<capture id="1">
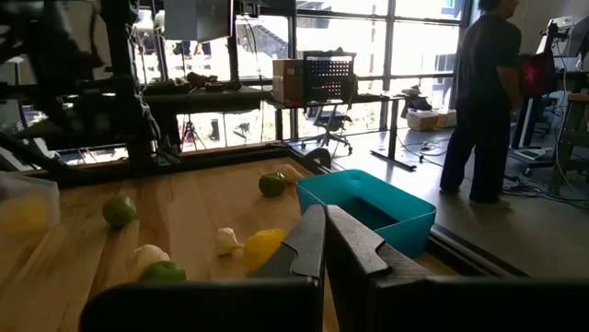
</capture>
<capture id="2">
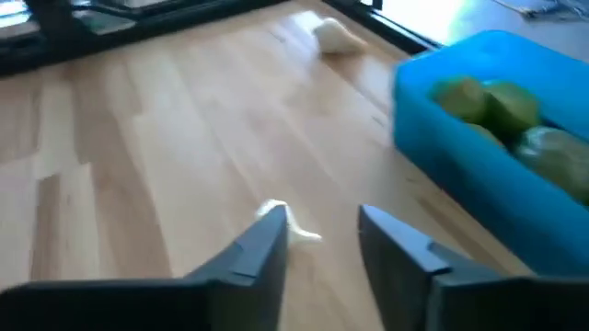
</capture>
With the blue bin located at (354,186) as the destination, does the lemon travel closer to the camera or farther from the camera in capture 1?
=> farther
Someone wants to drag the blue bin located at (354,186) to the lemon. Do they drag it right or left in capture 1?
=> left
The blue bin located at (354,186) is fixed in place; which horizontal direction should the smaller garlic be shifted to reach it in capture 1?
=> right
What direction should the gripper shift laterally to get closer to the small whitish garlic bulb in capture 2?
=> right
